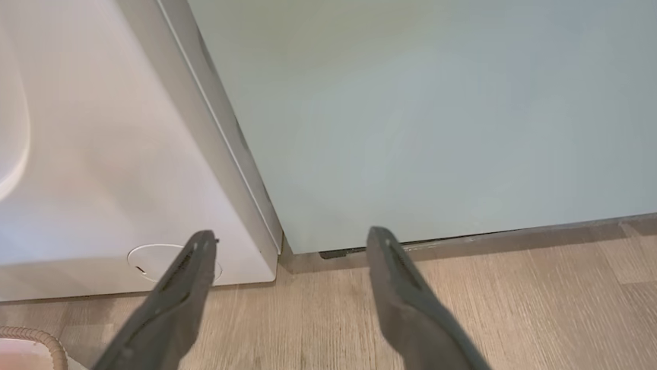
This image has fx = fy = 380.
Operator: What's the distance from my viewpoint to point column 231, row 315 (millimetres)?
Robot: Roughly 486 mm.
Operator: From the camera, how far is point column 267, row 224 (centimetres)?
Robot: Approximately 38.6 cm.
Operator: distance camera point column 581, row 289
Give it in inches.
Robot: Around 18.0 in.
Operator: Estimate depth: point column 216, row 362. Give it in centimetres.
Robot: It's 44.7 cm away.
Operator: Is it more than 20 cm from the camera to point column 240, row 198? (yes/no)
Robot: Yes
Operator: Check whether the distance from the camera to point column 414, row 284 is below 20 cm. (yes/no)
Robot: Yes
